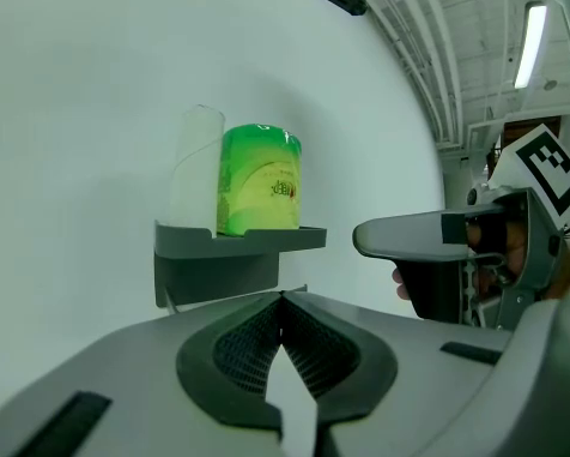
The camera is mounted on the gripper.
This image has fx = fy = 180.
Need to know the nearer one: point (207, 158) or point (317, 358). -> point (317, 358)
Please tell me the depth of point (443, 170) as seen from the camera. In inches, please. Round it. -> 109
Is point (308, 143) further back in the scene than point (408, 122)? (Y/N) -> N
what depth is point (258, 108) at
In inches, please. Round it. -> 9
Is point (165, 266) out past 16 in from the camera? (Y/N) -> N
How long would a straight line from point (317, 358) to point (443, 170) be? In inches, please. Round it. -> 168
